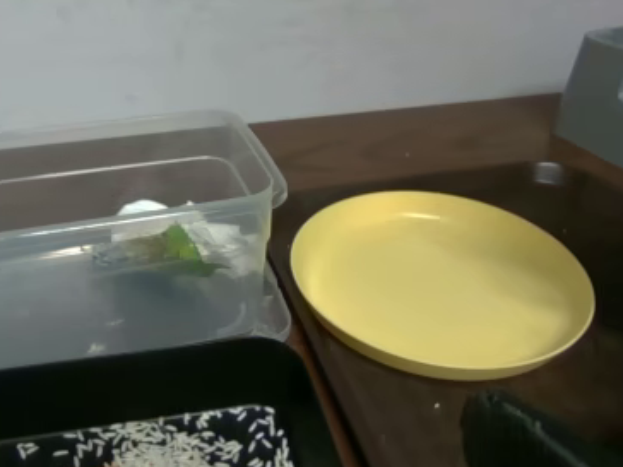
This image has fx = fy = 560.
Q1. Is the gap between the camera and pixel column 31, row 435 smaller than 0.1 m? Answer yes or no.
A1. No

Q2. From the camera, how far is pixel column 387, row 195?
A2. Roughly 0.45 m

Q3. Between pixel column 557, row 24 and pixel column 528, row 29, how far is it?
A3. Roughly 0.04 m

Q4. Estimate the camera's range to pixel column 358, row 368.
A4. Roughly 0.32 m

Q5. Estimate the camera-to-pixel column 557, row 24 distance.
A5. Roughly 0.67 m

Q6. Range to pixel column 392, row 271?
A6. Roughly 0.39 m

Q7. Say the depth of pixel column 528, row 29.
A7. Roughly 0.66 m

